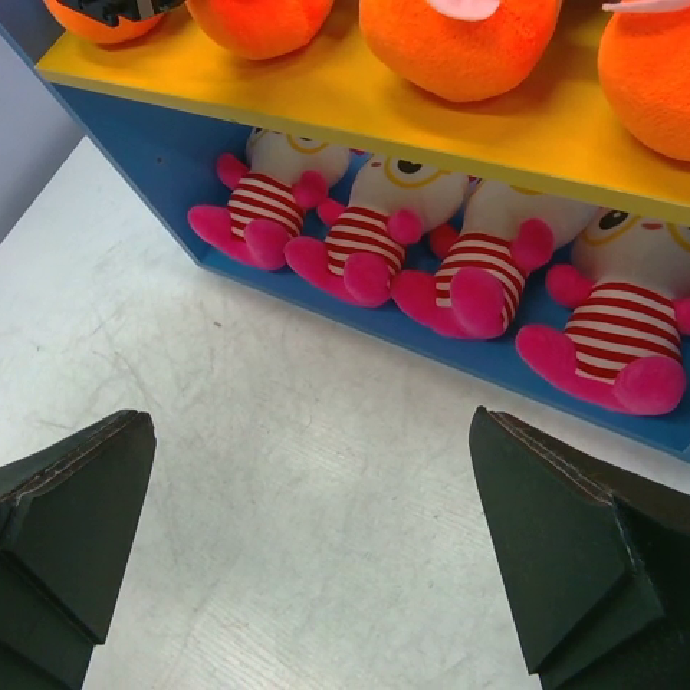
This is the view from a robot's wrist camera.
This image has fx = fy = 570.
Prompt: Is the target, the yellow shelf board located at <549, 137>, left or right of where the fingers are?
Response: Right.

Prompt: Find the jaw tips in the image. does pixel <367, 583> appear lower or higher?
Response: Lower.

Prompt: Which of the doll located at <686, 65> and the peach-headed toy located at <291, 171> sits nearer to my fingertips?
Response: The doll.

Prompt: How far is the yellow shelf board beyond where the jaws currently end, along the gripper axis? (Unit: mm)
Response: 146 mm.

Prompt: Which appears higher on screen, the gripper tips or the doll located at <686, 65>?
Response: The doll located at <686, 65>.

